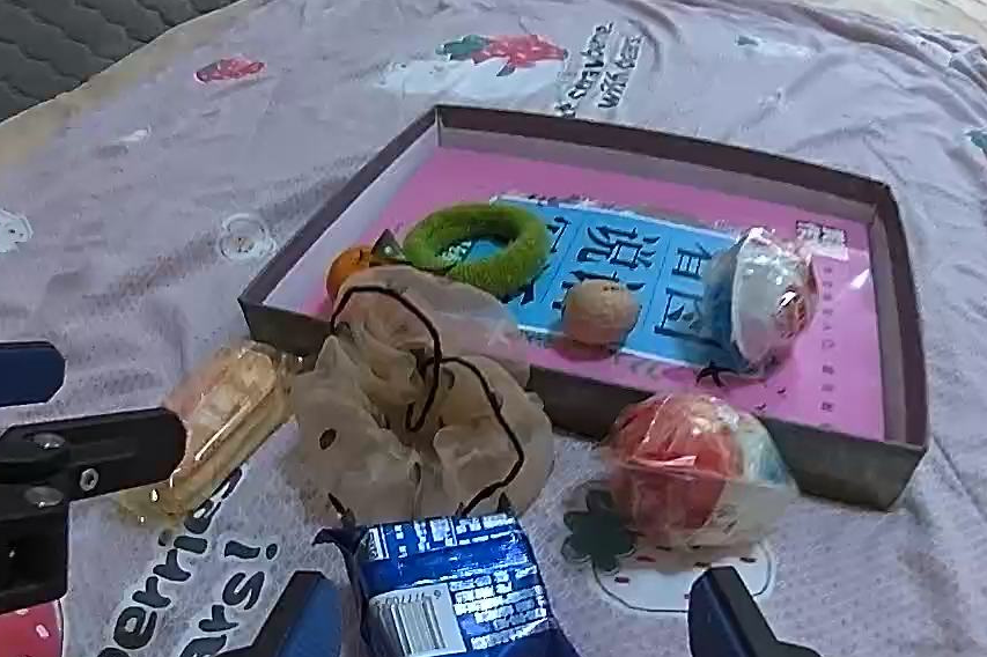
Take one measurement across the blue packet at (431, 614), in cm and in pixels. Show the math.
Real span ≈ 5.5 cm
Edges: (364, 640), (541, 574)
Span in the image = √((541 - 364)² + (640 - 574)²) = 189 px
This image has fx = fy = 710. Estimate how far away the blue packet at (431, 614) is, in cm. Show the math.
Distance from the camera = focal length × real span / span in the image = 710 × 5.5 / 189 = 20.7 cm
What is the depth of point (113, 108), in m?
0.548
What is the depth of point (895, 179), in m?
0.441
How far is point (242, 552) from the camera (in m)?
0.248
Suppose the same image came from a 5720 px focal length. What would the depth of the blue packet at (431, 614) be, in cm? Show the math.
Distance from the camera = focal length × real span / span in the image = 5720 × 5.5 / 189 = 166.5 cm
